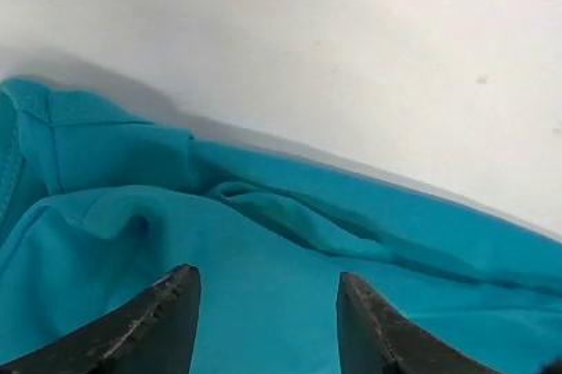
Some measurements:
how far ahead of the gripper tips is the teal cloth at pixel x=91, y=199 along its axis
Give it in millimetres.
42
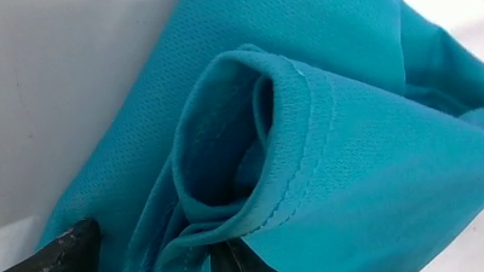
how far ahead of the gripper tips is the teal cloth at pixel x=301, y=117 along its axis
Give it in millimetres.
6
